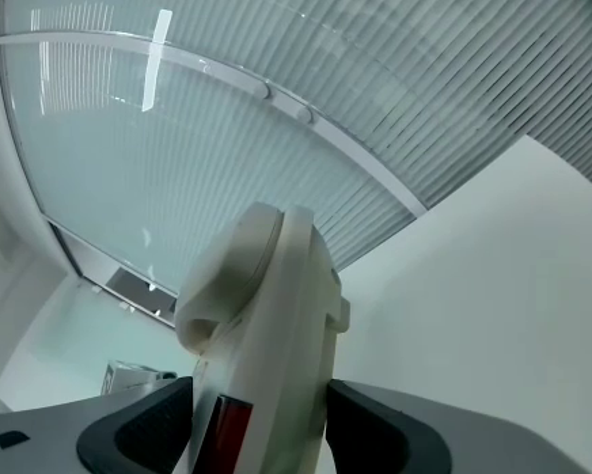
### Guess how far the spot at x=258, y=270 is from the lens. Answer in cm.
It's about 9.6 centimeters away.

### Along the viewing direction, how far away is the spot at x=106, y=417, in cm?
Maybe 3.3 centimeters.

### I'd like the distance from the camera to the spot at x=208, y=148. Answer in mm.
About 489 millimeters.

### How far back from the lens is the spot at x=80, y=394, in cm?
I'd say 75.9 centimeters.

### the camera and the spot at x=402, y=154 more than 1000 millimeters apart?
no

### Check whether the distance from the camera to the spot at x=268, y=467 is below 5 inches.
yes

